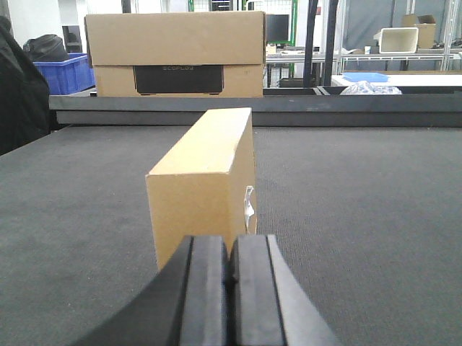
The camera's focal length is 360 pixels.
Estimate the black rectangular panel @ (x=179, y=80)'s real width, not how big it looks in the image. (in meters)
0.071 m

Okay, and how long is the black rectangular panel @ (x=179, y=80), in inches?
9.5 in

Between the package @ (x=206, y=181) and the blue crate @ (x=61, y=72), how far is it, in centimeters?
160.0 cm

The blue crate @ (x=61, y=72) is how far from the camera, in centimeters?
159.0 cm

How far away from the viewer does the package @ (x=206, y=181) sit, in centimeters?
20.3 cm

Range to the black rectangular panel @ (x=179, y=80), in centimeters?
97.0 cm

